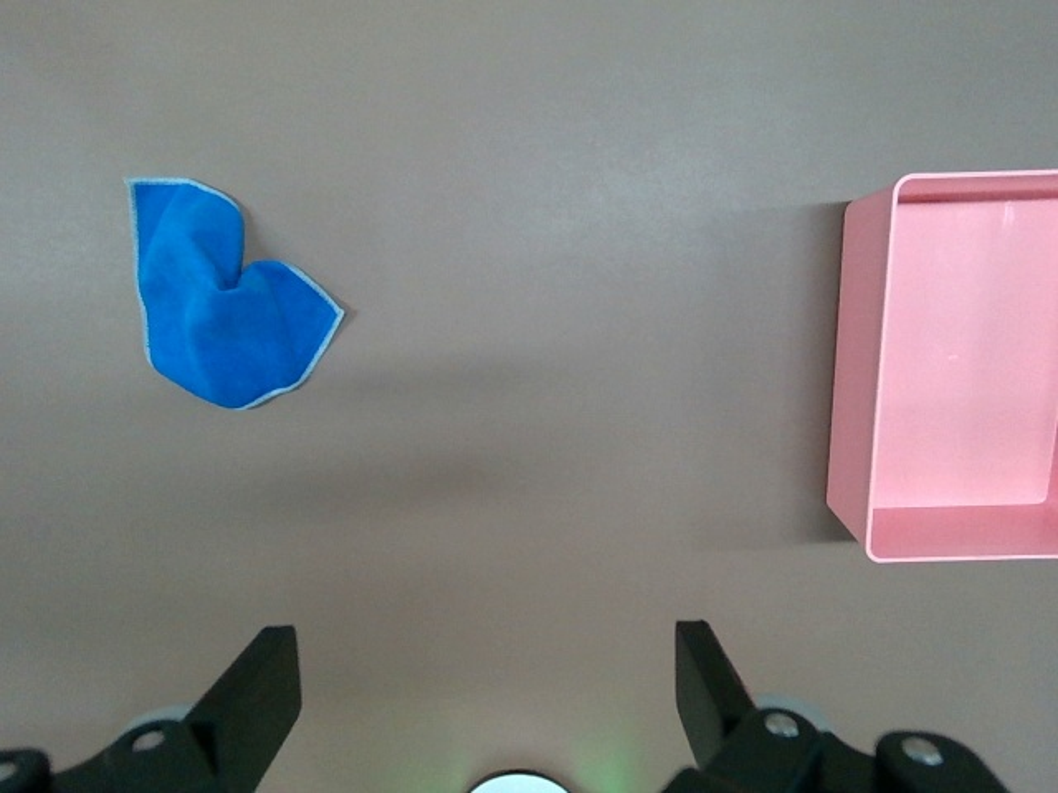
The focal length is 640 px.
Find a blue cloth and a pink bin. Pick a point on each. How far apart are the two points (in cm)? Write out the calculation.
Blue cloth: pixel (237, 334), depth ≈ 58.0 cm
Pink bin: pixel (946, 367), depth ≈ 61.6 cm
Gap in the image plane ≈ 67.2 cm
Depth gap = 61.6 − 58.0 = 3.6 cm
Distance = √(gap in the image plane² + depth gap²) = √(67.2² + 3.6²) = 67.3 cm
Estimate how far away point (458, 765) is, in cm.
71.4
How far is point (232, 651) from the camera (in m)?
0.69
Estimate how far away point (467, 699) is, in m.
0.70
